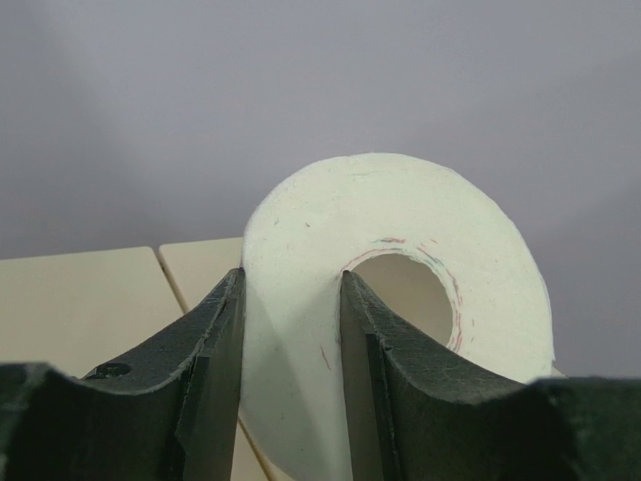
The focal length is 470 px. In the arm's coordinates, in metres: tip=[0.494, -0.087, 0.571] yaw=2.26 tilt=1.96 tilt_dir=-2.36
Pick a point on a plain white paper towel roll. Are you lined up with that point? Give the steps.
Plain white paper towel roll: pixel (392, 220)
Where the gripper would land if lowered vertically: (294, 284)
Gap right in the image ≈ 0.025 m
Gap up in the image ≈ 0.005 m
Image right, in the arm's axes = (cos(yaw), sin(yaw)) = (cos(2.26), sin(2.26)) = (-0.636, 0.772)
Image up, in the arm's axes = (-sin(yaw), cos(yaw)) = (-0.772, -0.636)
Move = gap right × image right + gap up × image up = 0.025 × (-0.636, 0.772) + 0.005 × (-0.772, -0.636) = (-0.020, 0.016) m
New position = tip + move = (0.494, -0.087) + (-0.020, 0.016) = (0.474, -0.071) m
Distance to move = √((-0.020)² + 0.016²) = 0.026 m
Lined up (within 0.02 m)? 0.026 ≥ 0.02, so no
